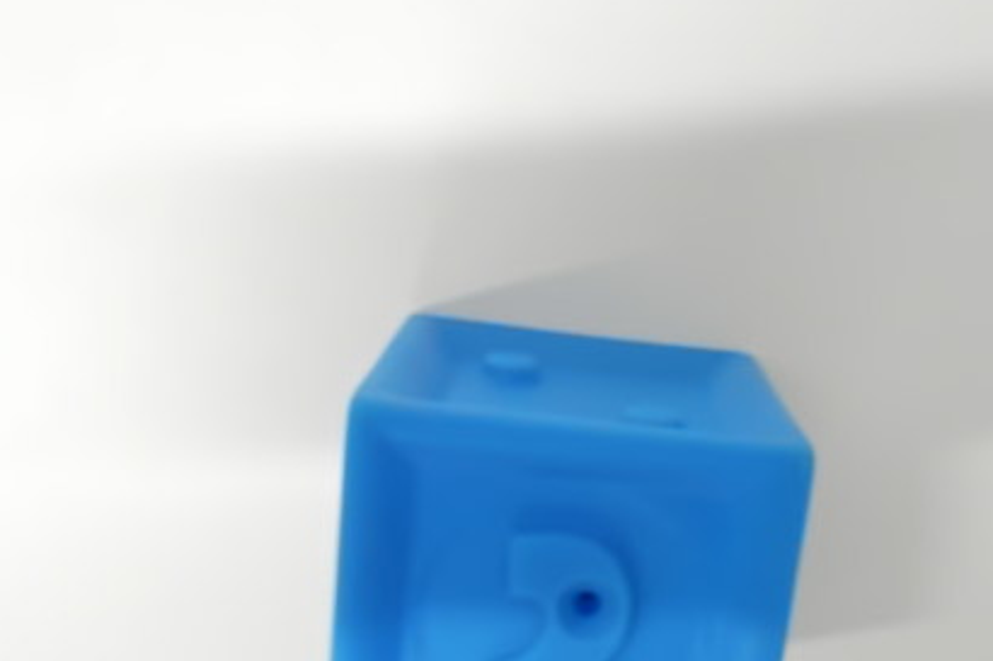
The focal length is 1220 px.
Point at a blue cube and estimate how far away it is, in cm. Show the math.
Position in the image: (575, 516)
Opposite edges: (339, 558), (790, 604)
Span in pixels = sqrt((790 - 339)**2 + (604 - 558)**2) = 453 px
Real span ~ 5.3 cm
Depth = focal length * real span / span in pixels = 1220 * 5.3 / 453 = 14.3 cm
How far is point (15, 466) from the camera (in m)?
0.193
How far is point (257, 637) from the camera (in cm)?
20.1
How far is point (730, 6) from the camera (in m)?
0.173
